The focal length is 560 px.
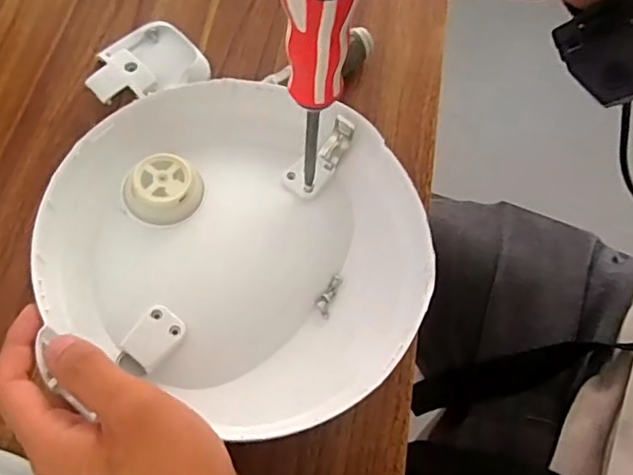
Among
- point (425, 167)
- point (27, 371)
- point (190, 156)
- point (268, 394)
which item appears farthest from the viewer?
point (425, 167)

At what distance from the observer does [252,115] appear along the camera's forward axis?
0.347m

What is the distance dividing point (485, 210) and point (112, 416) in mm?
436

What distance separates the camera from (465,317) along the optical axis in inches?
20.74

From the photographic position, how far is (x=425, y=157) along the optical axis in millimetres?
382

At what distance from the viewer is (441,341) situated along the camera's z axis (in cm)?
54.2

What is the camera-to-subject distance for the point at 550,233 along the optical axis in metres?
0.547

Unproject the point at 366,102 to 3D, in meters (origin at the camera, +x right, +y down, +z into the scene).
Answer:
(0.035, -0.096, 0.398)

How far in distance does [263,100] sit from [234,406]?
182 millimetres

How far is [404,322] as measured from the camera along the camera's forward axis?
29.6cm

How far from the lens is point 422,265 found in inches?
12.14

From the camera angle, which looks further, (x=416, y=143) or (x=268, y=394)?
(x=416, y=143)

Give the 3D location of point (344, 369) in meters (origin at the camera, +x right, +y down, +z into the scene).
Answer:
(0.014, 0.069, 0.293)

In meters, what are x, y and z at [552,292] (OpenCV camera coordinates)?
(0.206, 0.048, 0.502)

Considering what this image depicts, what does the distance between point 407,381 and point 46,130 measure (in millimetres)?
295

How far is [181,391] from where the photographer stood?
11.05 inches

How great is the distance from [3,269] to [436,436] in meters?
0.389

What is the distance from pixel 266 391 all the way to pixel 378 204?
0.126m

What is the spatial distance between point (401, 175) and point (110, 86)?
0.209 meters

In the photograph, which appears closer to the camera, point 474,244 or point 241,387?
point 241,387

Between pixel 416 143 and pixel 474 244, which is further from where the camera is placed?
pixel 474 244

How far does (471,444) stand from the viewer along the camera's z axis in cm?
46.9

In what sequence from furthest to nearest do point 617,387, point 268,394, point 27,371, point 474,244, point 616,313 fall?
point 474,244 > point 616,313 > point 617,387 > point 268,394 > point 27,371
